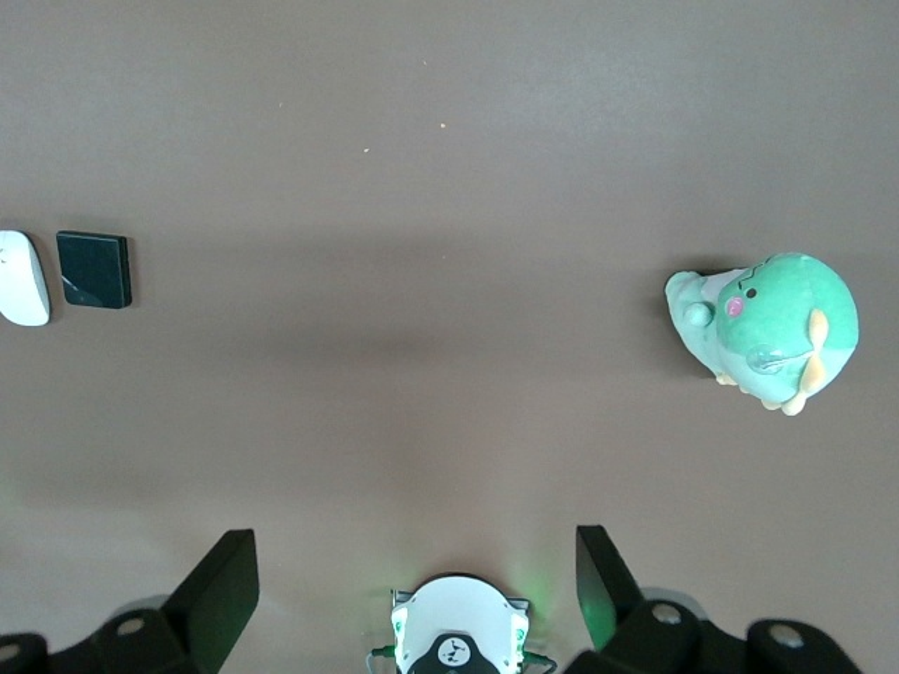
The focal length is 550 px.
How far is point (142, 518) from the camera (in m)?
0.738
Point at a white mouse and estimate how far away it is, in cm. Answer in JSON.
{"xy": [23, 288], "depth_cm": 62.6}
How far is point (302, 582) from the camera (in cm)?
75.2
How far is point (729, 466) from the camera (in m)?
0.650
